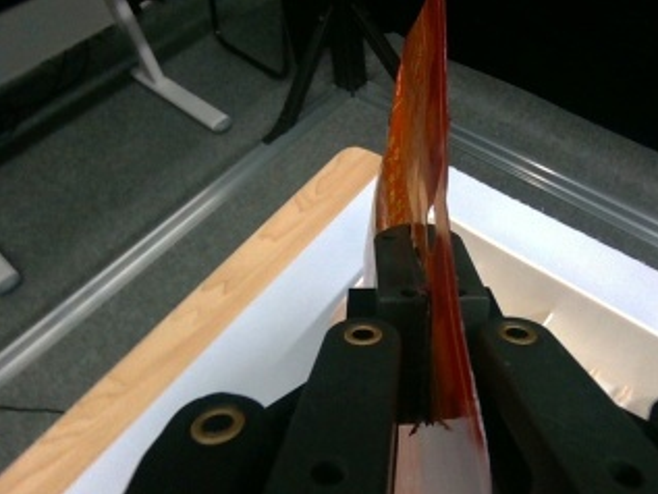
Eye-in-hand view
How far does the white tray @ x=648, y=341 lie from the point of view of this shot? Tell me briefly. The white tray @ x=648, y=341 sits about 0.9ft away.
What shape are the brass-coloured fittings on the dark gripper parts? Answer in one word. Round
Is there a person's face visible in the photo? No, there is no face visible in the photo.
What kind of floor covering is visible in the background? Grey carpet
